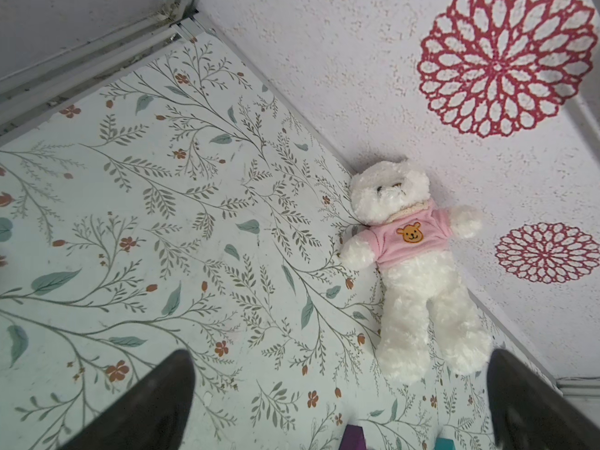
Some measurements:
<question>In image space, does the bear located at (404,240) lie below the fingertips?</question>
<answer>no</answer>
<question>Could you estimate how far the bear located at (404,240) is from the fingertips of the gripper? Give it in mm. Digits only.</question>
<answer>374</answer>
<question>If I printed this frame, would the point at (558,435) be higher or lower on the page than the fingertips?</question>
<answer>lower</answer>
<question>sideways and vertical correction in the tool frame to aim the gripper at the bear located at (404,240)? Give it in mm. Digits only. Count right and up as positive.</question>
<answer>88, -181</answer>
